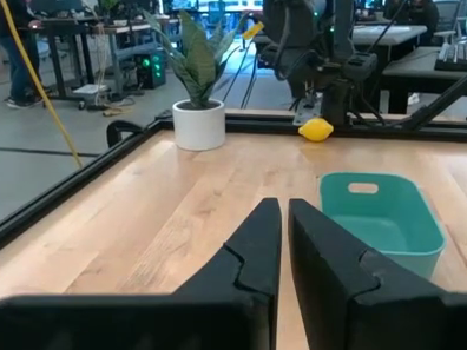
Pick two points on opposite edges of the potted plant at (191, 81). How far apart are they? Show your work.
Physical size ≈ 21.9 cm
Edges: (189, 150), (194, 21)
Apparent size = sqrt((194 - 189)^2 + (150 - 21)^2) = 129 px
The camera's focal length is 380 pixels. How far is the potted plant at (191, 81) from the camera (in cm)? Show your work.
Distance from the camera = focal length * physical size / apparent size = 380 * 21.9 / 129 = 64.5 cm
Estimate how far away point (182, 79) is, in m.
0.67
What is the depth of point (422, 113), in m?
0.70
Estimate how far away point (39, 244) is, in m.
0.42
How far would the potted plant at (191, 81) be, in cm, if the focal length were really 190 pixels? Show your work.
Distance from the camera = focal length * physical size / apparent size = 190 * 21.9 / 129 = 32.3 cm
